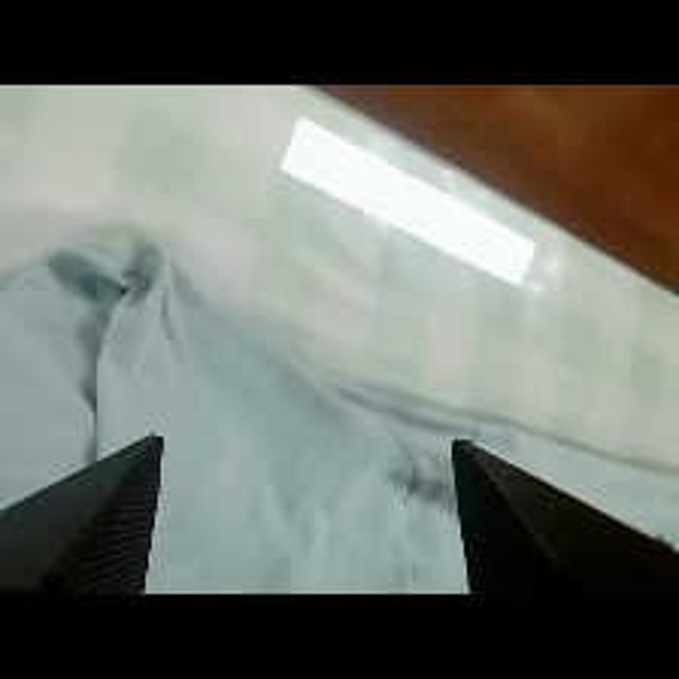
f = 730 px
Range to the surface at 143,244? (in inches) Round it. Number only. 13
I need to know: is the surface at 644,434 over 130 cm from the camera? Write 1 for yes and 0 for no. 0
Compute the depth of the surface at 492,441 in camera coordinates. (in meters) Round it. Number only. 0.44
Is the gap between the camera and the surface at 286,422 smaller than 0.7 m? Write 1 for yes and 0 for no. 1
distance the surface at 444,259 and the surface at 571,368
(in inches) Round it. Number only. 5
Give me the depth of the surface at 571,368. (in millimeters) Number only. 487
